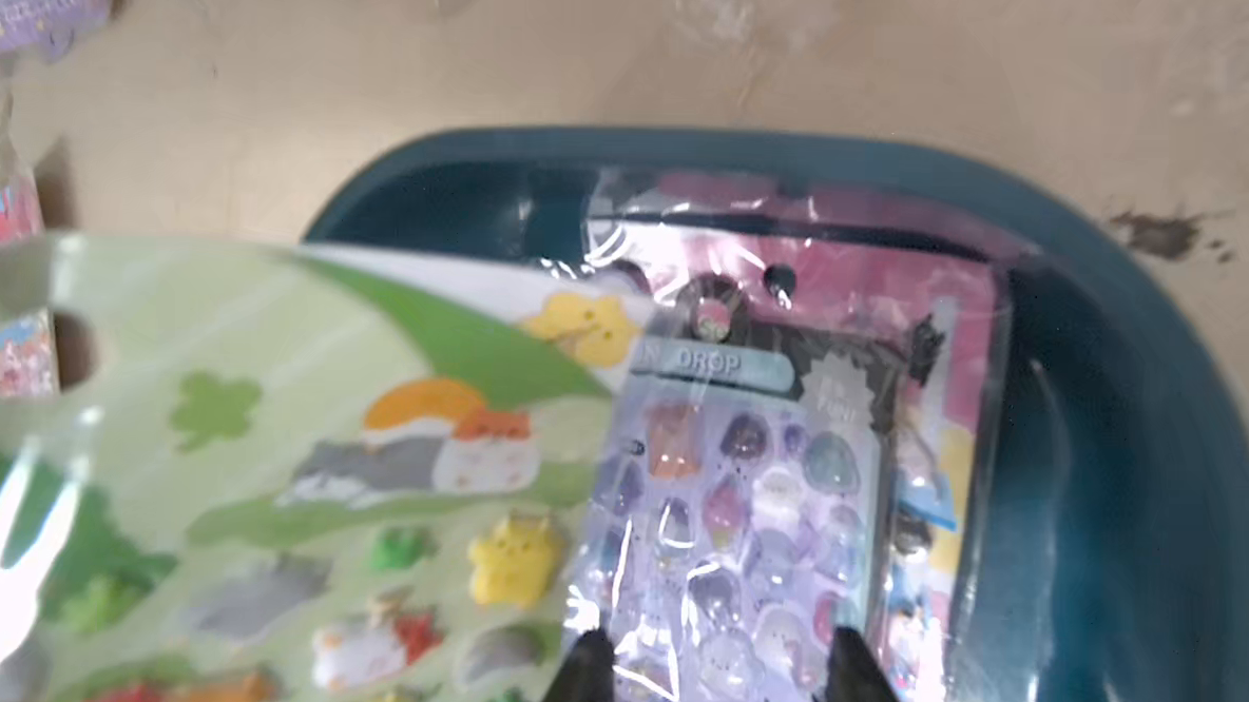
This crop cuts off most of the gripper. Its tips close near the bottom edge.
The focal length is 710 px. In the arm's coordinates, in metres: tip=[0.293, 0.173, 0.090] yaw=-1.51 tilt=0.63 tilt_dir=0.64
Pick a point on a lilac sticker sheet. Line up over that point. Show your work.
Lilac sticker sheet: at (736, 530)
Spot straight below the gripper: (837, 542)
Error right in the image: about -0.024 m
Error up in the image: about -0.001 m
Image right, in the arm's axes = (cos(yaw), sin(yaw)) = (cos(-1.51), sin(-1.51)) = (0.061, -0.998)
Image up, in the arm's axes = (-sin(yaw), cos(yaw)) = (0.998, 0.061)
Move = error right * image right + error up * image up = -0.024 * (0.061, -0.998) + (-0.001) * (0.998, 0.061) = (-0.002, 0.024) m
Target = tip + move = (0.293, 0.173) + (-0.002, 0.024) = (0.291, 0.197) m
Length of the move = sqrt((-0.002)^2 + 0.024^2) = 0.024 m
Lined up before moving (within 0.02 m)? 0.024 >= 0.02, so no
